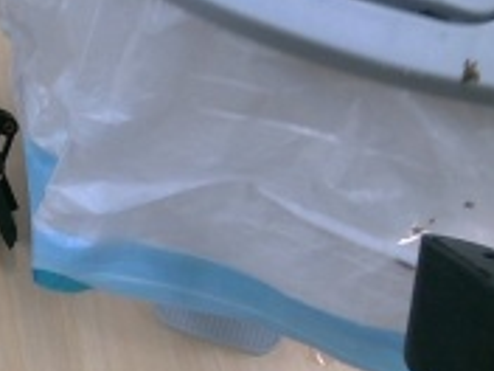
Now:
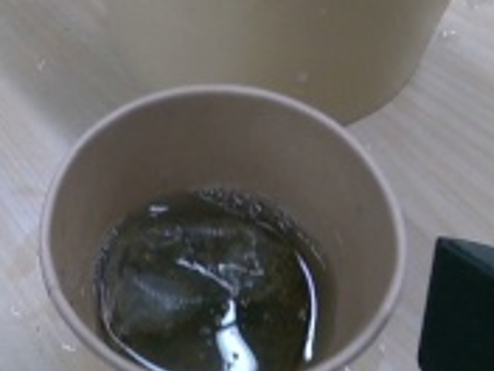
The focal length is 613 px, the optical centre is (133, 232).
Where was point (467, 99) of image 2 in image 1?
out of view
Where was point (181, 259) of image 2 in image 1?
out of view
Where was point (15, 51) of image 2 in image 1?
out of view
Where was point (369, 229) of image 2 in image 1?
out of view
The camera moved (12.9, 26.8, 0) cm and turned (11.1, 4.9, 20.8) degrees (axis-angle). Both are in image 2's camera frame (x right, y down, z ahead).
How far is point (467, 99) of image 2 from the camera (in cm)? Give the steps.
Match in image 1: out of view, so can't triangulate
Estimated depth ~ 24.1 cm
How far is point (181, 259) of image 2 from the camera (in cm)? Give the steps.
Match in image 1: out of view, so can't triangulate
Estimated depth ~ 16.2 cm
